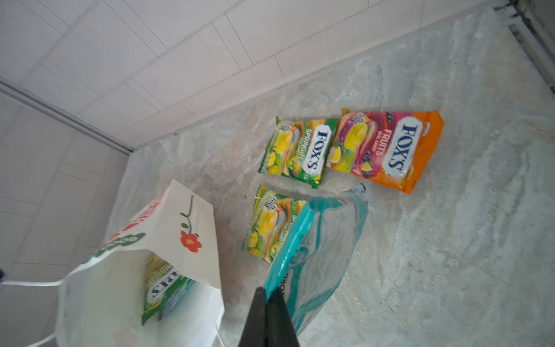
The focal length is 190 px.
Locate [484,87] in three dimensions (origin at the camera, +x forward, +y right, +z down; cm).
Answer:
(31.9, 35.6, -15.2)

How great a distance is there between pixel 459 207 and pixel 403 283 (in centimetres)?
13.1

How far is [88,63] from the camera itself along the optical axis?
51.2 centimetres

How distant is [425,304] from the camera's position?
0.859 ft

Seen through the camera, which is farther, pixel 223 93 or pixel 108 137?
pixel 108 137

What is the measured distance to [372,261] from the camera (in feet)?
1.00

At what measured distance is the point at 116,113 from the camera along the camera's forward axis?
672 millimetres

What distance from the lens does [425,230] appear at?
0.29 metres

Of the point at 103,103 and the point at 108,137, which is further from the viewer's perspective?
the point at 108,137

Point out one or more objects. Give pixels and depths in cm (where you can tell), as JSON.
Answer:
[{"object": "inner green packet", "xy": [163, 285], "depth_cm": 39.3}, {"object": "teal packet", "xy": [318, 249]}]

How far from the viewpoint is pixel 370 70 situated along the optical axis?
42.7 cm

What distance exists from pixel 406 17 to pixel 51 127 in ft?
3.46

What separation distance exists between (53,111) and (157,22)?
1.755 feet

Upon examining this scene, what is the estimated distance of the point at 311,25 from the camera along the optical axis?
41.8 cm

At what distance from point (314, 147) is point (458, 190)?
0.753ft

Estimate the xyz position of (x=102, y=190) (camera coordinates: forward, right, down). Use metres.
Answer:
(0.762, -0.647, 0.010)

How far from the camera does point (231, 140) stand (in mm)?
555
